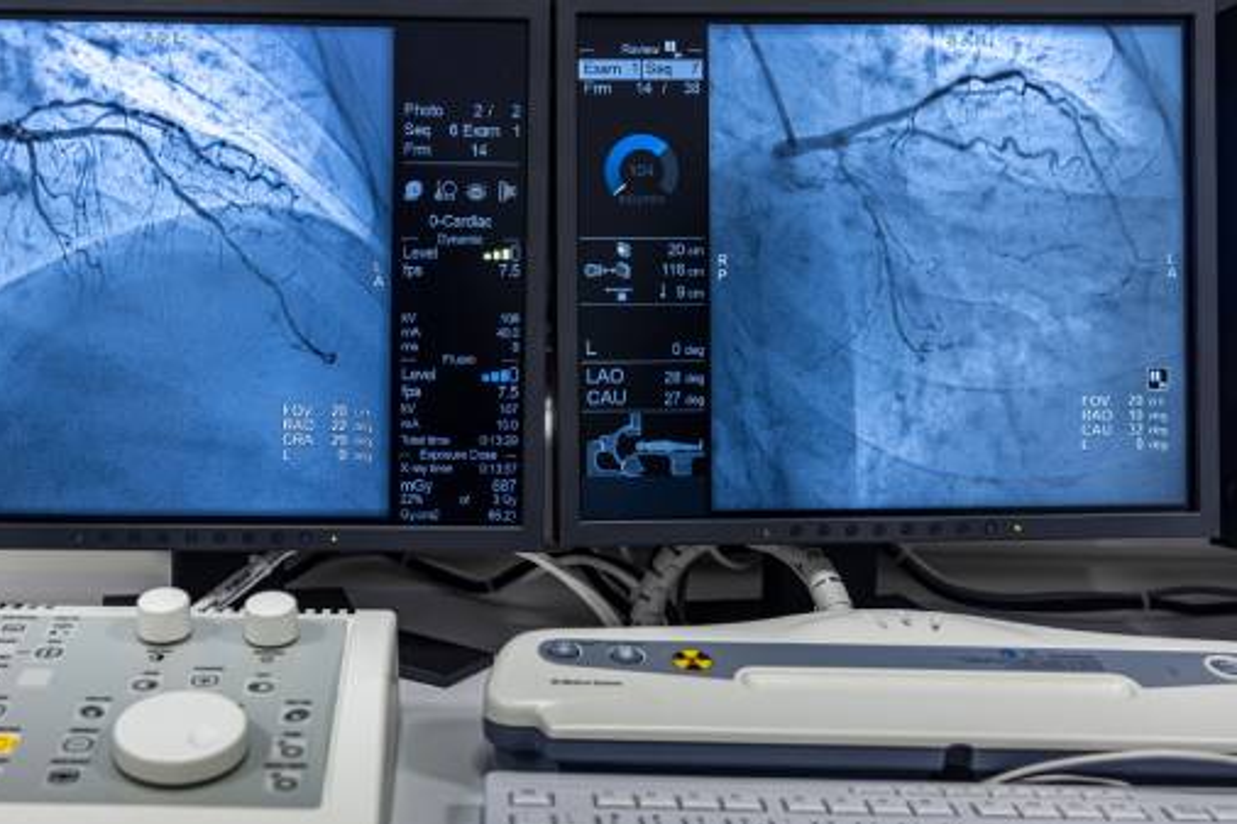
* **the large round knob near (179, 739) vs the monitor screen near (206, 270) closest:** the large round knob
* **the large round knob near (179, 739) tip-to-tip length:** 6.3 cm
